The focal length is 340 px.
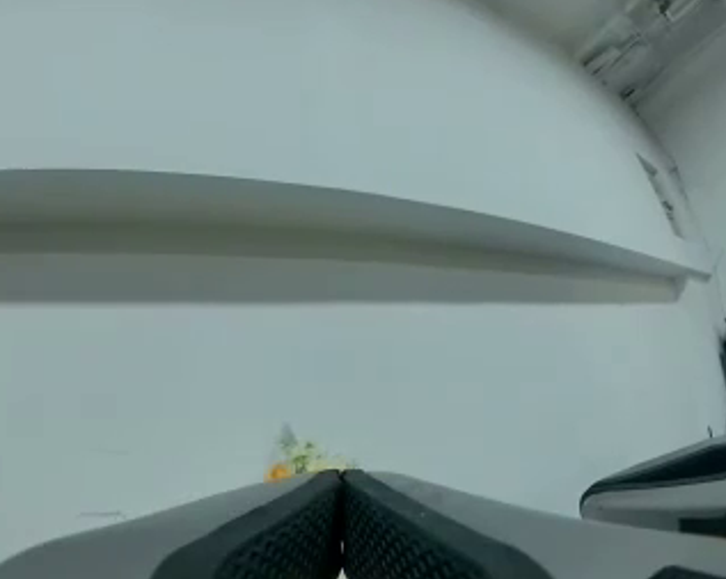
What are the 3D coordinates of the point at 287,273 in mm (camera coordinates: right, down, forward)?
(-156, -34, 705)

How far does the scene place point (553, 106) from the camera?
1374mm

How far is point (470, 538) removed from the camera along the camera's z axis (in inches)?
2.61

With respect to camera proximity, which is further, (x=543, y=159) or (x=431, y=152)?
(x=543, y=159)

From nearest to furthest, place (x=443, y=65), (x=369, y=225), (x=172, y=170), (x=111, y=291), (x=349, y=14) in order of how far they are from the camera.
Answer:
(x=172, y=170)
(x=111, y=291)
(x=369, y=225)
(x=349, y=14)
(x=443, y=65)

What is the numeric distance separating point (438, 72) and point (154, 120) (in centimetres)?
85.3

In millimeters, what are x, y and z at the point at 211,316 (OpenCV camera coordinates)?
(-279, 50, 603)

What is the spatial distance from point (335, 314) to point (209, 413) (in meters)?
0.316

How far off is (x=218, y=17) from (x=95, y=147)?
1.595ft

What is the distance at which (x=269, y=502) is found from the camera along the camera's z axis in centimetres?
8.4

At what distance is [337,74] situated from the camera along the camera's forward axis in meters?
0.746

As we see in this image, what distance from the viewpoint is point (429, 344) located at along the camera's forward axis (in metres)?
0.795

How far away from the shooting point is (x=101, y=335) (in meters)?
0.502

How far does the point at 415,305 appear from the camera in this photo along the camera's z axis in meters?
0.820

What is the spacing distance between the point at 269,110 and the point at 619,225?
1.337 meters

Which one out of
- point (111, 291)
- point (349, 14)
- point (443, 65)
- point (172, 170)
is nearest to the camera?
point (172, 170)

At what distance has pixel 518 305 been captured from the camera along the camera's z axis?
996 mm

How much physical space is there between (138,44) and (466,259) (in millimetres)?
944

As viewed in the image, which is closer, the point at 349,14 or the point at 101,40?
the point at 101,40

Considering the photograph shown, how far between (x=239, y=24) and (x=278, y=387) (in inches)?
32.52

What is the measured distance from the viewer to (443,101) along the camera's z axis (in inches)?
35.77

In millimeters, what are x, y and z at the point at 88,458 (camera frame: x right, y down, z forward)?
(-437, 271, 422)

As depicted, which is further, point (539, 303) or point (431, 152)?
point (539, 303)
